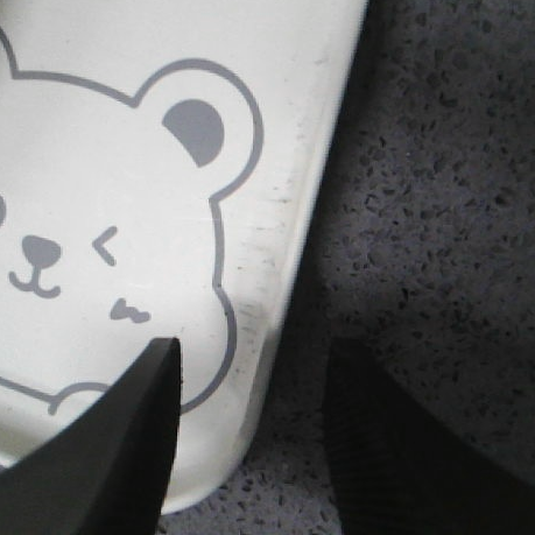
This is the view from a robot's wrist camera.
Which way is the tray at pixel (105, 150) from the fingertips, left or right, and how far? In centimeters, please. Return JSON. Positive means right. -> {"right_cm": -3.9}
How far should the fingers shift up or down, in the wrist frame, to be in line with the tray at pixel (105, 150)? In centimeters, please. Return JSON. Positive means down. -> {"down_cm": -3.8}
